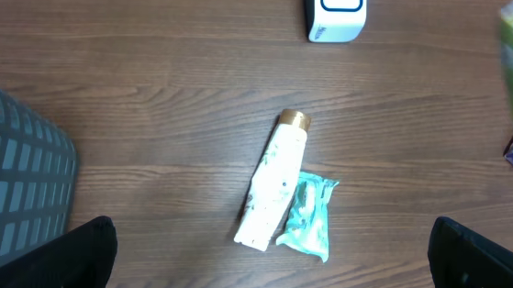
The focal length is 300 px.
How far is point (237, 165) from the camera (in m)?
0.466
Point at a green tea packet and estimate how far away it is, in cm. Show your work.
Location: (304, 237)
Endpoints: (301, 252), (326, 179)
Size in pixels = √((326 - 301)² + (252 - 179)²) = 77 px
True size ≈ 11.4 cm
Distance = focal length · true size / size in pixels = 300 · 11.4 / 77 = 44.4 cm
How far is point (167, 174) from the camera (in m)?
0.447
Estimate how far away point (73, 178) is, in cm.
40.9
